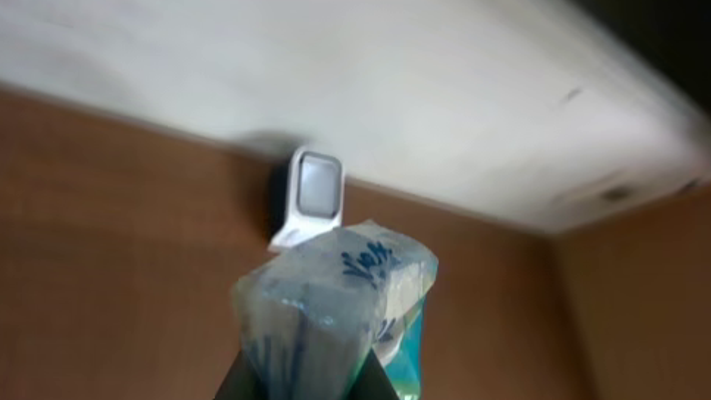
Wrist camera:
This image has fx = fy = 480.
Okay, the point at (x=143, y=393) versus the point at (x=555, y=363): which one's closer to the camera?
the point at (x=143, y=393)
Okay, the point at (x=71, y=74) versus the point at (x=593, y=212): which one's closer to the camera?
the point at (x=71, y=74)
The point at (x=3, y=161) — depth? No need to be exact. Say it as you would aloud.
four hundred fifty-eight millimetres
Tell me the distance between the point at (x=3, y=161) and the point at (x=71, y=74). No need to be exact. Say it as you would aloud.
one hundred fourteen millimetres
